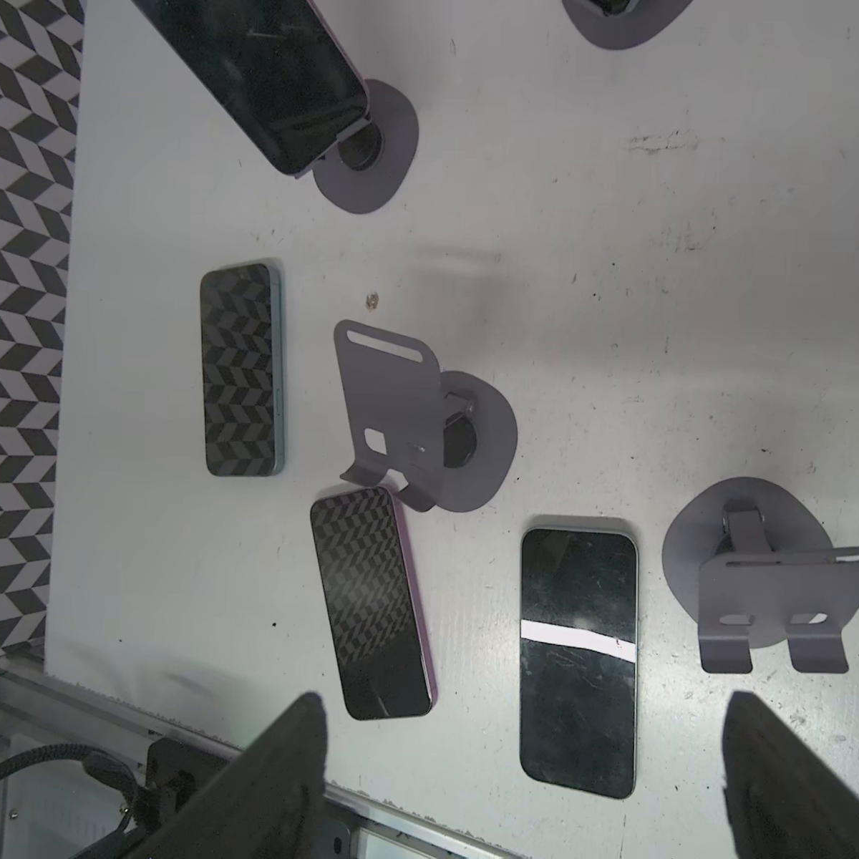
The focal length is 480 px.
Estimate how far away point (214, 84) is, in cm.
26.2
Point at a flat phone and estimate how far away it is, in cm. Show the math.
Location: (576, 655)
Opposite edges: (519, 661), (636, 661)
Apparent span = 636 - 519 = 117 px
Actual span ~ 7.0 cm
Distance from the camera = focal length * actual span / apparent span = 480 * 7.0 / 117 = 28.7 cm
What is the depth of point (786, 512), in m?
0.260
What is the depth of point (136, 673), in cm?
41.9
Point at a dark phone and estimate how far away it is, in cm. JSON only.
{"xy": [268, 73], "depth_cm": 26.2}
